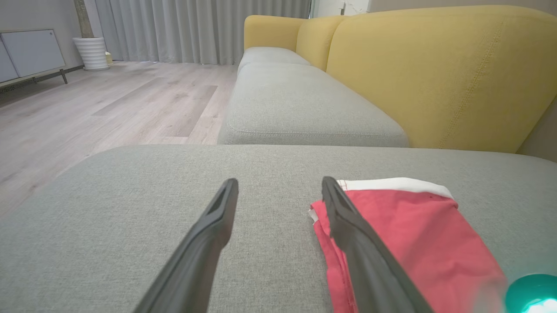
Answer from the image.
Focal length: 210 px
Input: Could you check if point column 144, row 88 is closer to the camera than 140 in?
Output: yes
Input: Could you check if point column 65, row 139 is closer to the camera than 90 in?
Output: yes
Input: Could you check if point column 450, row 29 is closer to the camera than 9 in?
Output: no
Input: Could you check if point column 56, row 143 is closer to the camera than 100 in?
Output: yes
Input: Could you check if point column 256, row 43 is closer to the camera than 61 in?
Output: no
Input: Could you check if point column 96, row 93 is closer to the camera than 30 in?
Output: no
